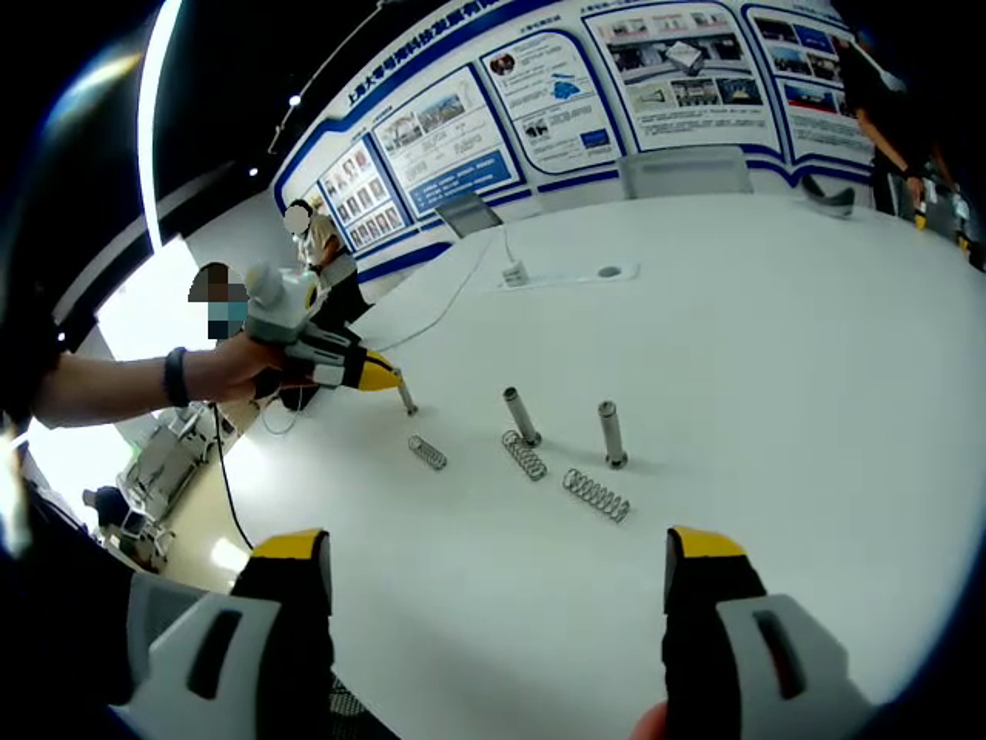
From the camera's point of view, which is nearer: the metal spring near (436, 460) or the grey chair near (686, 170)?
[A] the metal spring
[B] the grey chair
[A] the metal spring

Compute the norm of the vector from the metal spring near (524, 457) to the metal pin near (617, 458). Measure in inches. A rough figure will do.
3 in.

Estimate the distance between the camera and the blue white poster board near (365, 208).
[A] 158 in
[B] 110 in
[B] 110 in

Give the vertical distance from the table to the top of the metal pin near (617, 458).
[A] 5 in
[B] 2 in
[B] 2 in

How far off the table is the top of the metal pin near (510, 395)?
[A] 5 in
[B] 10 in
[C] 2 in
[C] 2 in

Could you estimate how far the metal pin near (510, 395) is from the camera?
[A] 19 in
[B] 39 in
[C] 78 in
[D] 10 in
[D] 10 in

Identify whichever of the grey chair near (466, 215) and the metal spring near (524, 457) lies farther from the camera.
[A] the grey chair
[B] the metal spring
[A] the grey chair

